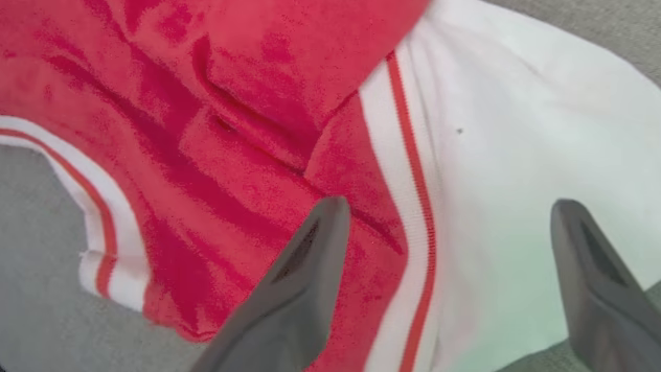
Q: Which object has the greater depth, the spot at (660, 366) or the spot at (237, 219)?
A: spot at (237, 219)
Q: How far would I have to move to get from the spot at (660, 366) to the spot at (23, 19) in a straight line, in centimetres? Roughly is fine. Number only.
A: 26
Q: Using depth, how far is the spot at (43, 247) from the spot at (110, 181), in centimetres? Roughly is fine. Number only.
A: 6
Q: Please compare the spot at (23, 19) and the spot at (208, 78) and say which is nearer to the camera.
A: spot at (208, 78)
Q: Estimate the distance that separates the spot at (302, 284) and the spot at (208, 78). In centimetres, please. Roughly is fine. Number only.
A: 12
